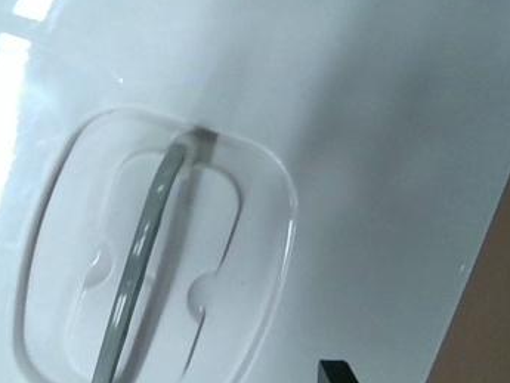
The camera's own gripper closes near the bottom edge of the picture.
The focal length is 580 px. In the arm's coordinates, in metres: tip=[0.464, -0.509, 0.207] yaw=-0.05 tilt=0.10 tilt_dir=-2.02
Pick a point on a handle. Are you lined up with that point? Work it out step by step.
Handle: at (150, 219)
Going straight down, the gripper lands at: (169, 270)
Error right in the image ≈ -0.007 m
Error up in the image ≈ 0.024 m
Image right, in the arm's axes = (cos(yaw), sin(yaw)) = (cos(-0.05), sin(-0.05)) = (0.999, -0.050)
Image up, in the arm's axes = (-sin(yaw), cos(yaw)) = (0.050, 0.999)
Move = error right × image right + error up × image up = -0.007 × (0.999, -0.050) + 0.024 × (0.050, 0.999) = (-0.006, 0.024) m
Goal = tip + move = (0.464, -0.509) + (-0.006, 0.024) = (0.458, -0.485) m
Distance to move = √((-0.006)² + 0.024²) = 0.025 m
Lined up (within 0.02 m)? 0.025 ≥ 0.02, so no
